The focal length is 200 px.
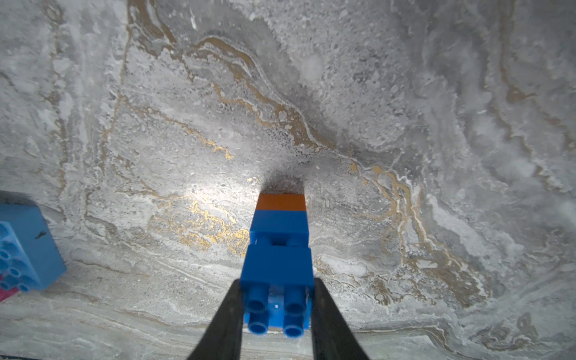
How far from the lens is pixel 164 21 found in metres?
0.108

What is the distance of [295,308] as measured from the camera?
0.081 m

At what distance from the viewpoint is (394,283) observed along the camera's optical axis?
16.9 centimetres

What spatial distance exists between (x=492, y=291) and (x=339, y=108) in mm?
196

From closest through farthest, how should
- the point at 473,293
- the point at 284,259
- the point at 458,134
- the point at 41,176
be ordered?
the point at 284,259
the point at 458,134
the point at 41,176
the point at 473,293

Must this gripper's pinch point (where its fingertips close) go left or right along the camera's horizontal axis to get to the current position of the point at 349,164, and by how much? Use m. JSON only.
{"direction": "right", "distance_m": 0.046}

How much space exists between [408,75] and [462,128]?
4.6 centimetres

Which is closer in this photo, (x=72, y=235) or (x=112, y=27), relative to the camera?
(x=112, y=27)

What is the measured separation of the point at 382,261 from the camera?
161 mm

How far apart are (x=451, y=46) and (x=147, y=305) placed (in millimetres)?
294

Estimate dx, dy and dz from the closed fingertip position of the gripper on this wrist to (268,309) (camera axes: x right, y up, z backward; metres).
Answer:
(-0.006, -0.003, 0.007)

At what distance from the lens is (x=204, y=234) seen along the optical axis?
0.158m

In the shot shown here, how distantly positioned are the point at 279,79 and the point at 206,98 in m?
0.045

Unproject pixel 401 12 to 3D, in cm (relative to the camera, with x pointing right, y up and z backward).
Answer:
(6.2, 7.7, -10.2)

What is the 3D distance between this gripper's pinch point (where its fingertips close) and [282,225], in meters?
0.030

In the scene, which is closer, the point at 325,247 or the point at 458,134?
the point at 458,134

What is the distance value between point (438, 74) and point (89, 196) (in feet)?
0.796

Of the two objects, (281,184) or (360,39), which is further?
(281,184)

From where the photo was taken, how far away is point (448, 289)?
0.168m

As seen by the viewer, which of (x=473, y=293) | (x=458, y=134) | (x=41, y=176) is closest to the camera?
(x=458, y=134)

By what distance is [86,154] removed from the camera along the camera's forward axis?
0.453 ft

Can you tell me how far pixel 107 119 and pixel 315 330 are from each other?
161mm

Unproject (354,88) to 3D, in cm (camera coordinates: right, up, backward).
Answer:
(4.3, 4.7, -11.6)

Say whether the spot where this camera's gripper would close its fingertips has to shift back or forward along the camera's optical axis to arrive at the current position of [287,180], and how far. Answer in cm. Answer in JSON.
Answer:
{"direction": "forward", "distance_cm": 4.3}

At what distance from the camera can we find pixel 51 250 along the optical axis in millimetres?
167

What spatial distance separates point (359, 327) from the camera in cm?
19.0

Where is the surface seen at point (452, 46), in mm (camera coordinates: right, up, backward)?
(92, 64, -106)
